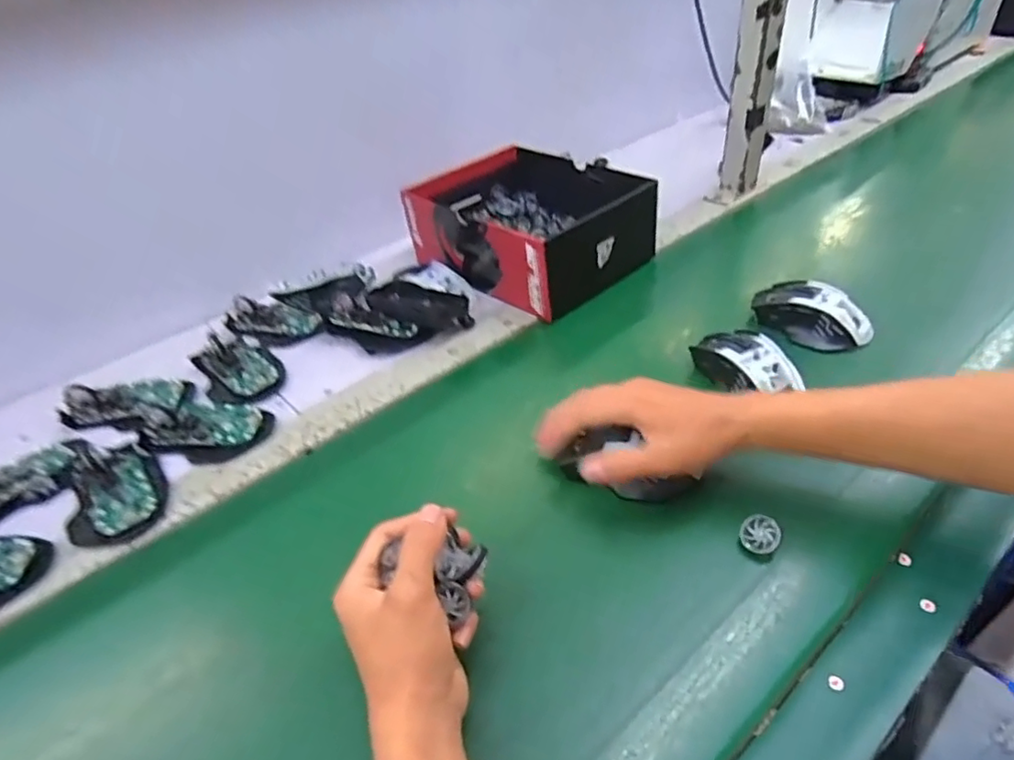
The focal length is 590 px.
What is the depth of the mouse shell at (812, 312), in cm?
57.8
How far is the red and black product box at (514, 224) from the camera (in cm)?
70.3
